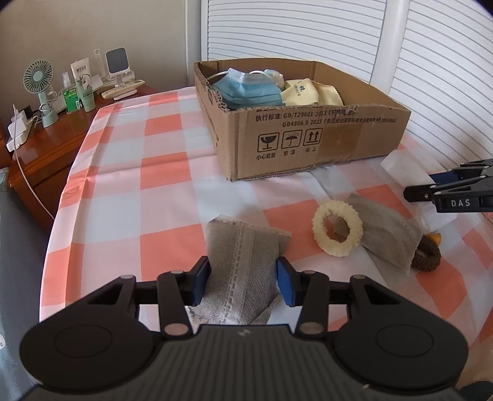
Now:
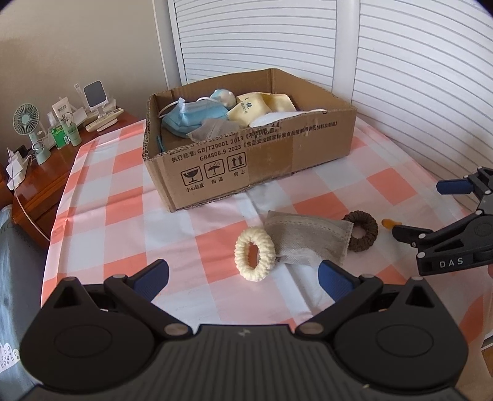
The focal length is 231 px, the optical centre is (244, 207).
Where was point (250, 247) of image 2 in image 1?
[327, 224]
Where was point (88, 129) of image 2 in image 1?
[104, 95]
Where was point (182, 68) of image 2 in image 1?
[205, 50]
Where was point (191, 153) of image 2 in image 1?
[277, 115]
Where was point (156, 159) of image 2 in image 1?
[239, 113]
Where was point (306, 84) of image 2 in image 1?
[357, 81]
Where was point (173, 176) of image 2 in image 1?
[249, 138]
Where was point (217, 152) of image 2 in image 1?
[300, 121]
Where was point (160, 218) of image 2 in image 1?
[215, 186]
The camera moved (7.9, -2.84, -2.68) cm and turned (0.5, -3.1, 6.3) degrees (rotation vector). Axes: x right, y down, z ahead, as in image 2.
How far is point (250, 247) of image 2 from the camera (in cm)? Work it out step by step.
Same point in image 1: (327, 224)
Lens distortion: too large to triangulate
Estimated depth ≈ 20.9 cm
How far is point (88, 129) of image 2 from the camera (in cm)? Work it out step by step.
Same point in image 1: (104, 95)
Lens distortion: too large to triangulate
Estimated depth ≈ 56.0 cm
